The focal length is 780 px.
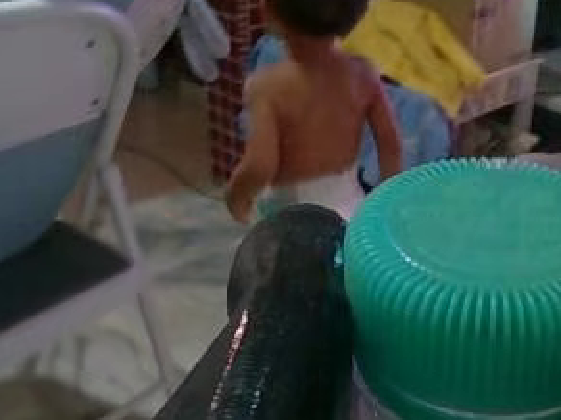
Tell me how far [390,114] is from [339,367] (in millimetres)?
1123

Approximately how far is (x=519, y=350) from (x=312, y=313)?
0.019 meters

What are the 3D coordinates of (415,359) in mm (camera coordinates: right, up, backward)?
(12, -14, -70)

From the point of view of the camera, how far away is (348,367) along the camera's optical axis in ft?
0.243

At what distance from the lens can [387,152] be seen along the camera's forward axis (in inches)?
46.80

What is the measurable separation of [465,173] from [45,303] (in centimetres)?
89.6

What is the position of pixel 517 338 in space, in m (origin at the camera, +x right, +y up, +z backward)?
(0.021, -0.011, -0.066)

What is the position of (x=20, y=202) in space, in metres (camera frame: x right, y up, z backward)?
(-0.299, 0.009, -0.975)

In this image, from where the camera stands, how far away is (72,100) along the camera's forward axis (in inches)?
35.52

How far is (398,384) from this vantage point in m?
0.073

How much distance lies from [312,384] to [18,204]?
0.958 metres

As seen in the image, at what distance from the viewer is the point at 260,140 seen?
1.087 metres

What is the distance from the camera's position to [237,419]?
0.203 ft

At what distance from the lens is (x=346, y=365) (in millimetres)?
73

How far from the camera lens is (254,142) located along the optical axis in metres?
1.092

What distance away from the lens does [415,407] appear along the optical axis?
0.240ft
